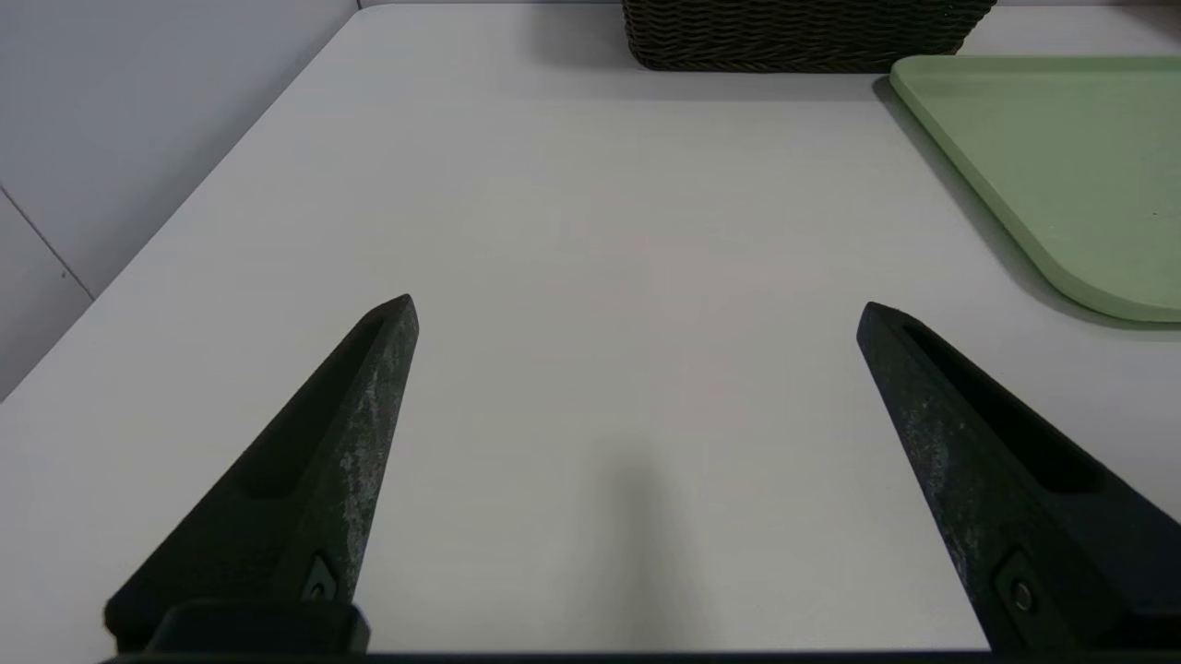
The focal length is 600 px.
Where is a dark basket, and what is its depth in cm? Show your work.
Pixel: (793, 37)
Edges: (626, 36), (965, 36)
Size in the image = 965 - 626 = 339 px
Actual size ≈ 23.5 cm
Distance from the camera = focal length × actual size / size in the image = 600 × 23.5 / 339 = 41.6 cm
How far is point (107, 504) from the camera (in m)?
0.193
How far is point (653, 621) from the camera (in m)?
0.167
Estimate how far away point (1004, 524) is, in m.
0.079
